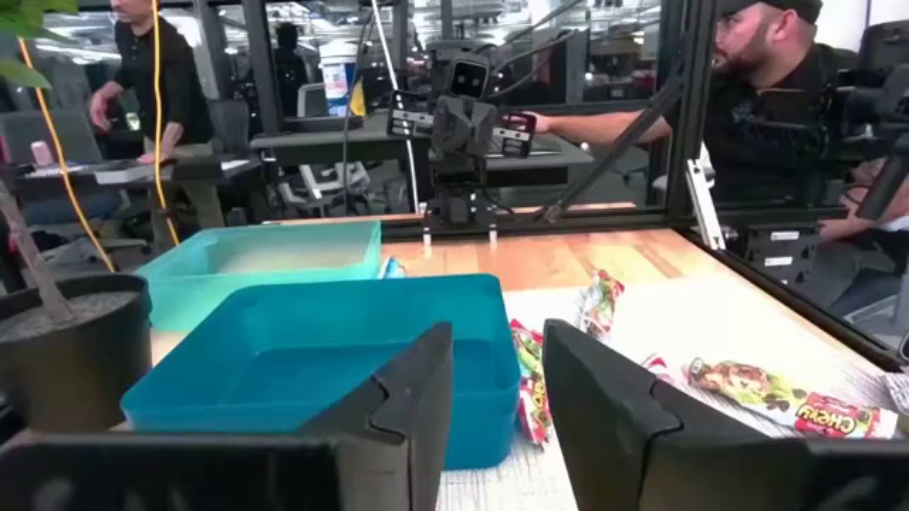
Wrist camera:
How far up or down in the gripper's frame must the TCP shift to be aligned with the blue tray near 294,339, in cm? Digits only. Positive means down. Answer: 18.1
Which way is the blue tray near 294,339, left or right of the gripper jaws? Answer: left
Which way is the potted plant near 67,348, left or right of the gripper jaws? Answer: left
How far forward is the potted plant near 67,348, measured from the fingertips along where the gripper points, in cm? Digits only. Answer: 18.3
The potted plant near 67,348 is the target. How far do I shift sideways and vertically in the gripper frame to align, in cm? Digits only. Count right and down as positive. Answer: (-28.8, 11.3)
